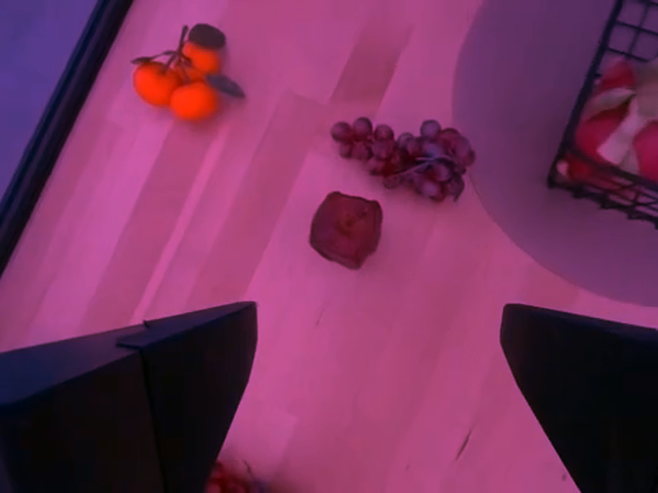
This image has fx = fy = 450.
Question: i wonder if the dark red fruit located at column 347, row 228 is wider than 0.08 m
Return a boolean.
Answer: False

